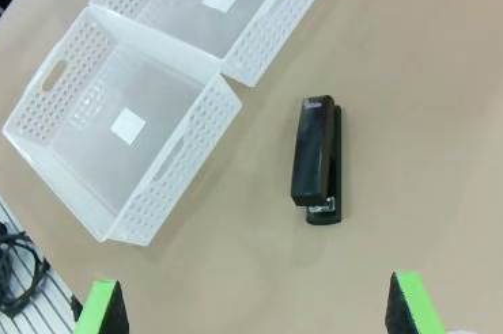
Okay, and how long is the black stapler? 11.7 cm
